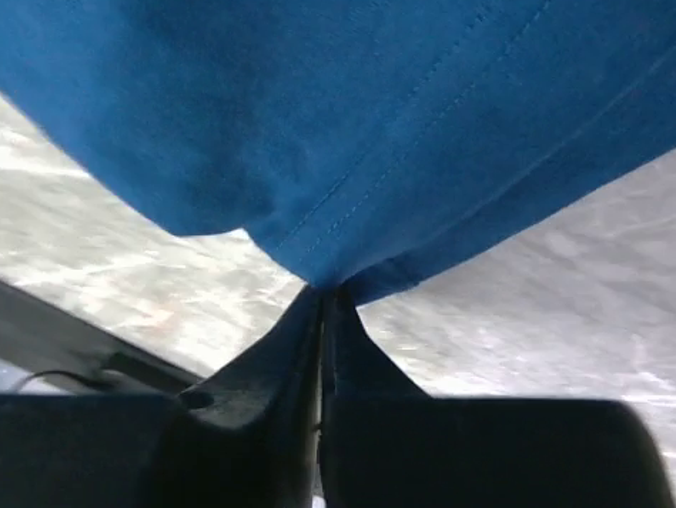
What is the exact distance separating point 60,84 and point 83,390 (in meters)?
0.235

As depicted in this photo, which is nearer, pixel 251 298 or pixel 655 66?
pixel 655 66

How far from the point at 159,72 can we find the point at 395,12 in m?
0.051

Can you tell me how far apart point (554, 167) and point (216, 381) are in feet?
0.239

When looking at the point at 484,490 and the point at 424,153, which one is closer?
the point at 484,490

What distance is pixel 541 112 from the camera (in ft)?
0.317

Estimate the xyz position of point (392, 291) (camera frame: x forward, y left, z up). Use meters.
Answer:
(0.150, -0.015, -0.010)

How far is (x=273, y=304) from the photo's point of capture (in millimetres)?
187

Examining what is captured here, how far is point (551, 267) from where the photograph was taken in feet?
0.436

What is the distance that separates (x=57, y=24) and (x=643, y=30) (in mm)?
106

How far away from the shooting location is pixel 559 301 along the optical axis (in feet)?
0.470

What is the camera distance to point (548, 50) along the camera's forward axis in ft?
0.289

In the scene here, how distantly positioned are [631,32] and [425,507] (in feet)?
0.263

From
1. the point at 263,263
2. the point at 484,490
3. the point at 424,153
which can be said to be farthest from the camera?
the point at 263,263

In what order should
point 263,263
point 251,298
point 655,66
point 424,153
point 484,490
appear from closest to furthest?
point 484,490
point 655,66
point 424,153
point 263,263
point 251,298

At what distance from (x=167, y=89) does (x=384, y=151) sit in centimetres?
4.7

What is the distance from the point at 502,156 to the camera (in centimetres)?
10.6

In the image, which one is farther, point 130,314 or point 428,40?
point 130,314

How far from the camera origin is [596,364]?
6.46 inches

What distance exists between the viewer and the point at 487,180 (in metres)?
0.112

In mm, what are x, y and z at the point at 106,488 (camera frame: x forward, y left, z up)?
(31, 13, -13)

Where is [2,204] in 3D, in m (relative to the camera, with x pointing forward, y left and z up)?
(0.181, 0.109, 0.016)

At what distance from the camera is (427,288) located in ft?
0.507
